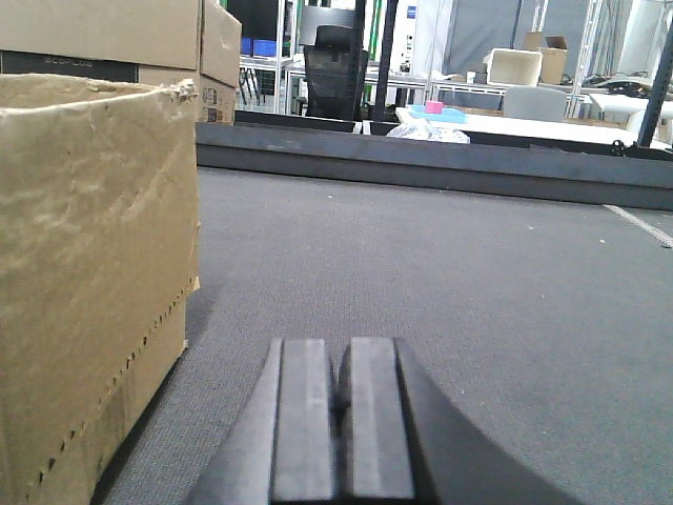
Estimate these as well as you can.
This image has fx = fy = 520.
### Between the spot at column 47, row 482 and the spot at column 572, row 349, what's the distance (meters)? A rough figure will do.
0.40 meters

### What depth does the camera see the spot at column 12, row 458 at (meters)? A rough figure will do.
0.19 meters

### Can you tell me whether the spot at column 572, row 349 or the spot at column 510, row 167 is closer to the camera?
The spot at column 572, row 349

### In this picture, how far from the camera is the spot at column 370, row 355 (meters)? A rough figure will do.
0.10 meters

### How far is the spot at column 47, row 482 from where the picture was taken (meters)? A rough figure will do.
0.22 meters

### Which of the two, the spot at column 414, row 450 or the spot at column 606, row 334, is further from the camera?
The spot at column 606, row 334

